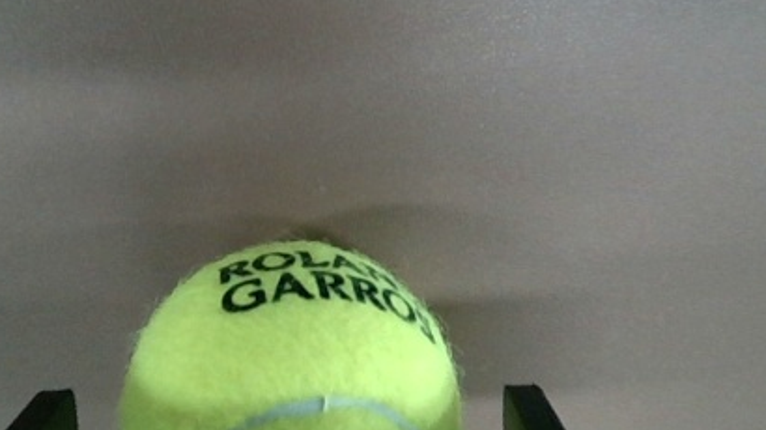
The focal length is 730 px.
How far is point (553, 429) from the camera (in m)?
0.13
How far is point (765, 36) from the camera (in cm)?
16.0
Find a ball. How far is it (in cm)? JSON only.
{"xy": [290, 414], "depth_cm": 12.2}
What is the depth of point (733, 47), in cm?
16.1
